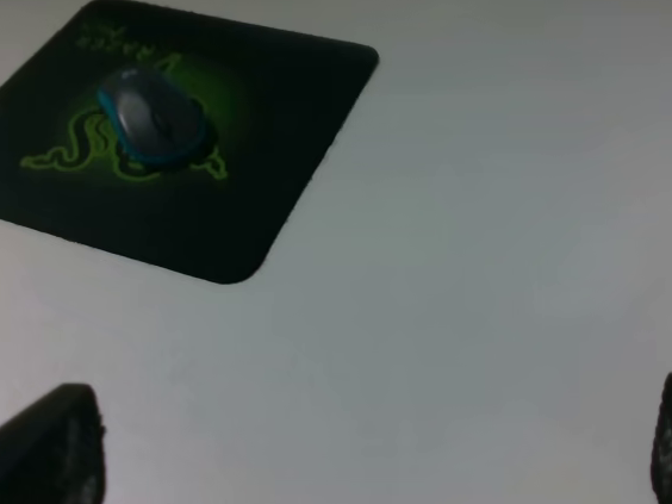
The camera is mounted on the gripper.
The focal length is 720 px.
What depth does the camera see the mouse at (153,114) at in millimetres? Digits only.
488

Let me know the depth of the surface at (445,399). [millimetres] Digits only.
382

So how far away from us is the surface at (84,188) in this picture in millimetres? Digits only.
502

